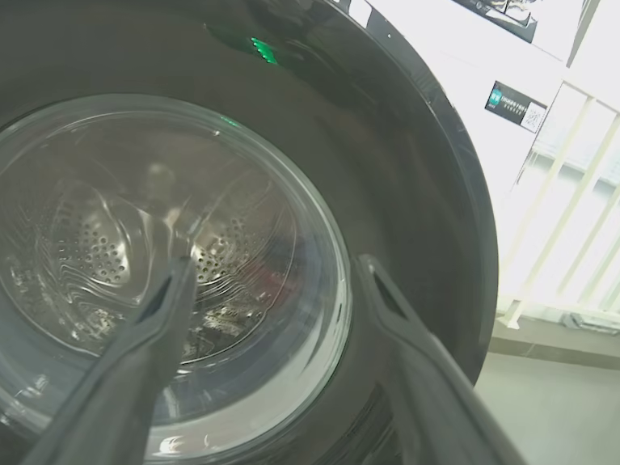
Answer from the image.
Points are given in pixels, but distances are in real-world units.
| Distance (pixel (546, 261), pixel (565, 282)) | 14 centimetres |
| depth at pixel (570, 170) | 146 centimetres |
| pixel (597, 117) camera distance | 138 centimetres |
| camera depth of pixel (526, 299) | 159 centimetres |
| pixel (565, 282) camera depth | 160 centimetres |
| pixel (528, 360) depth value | 159 centimetres |
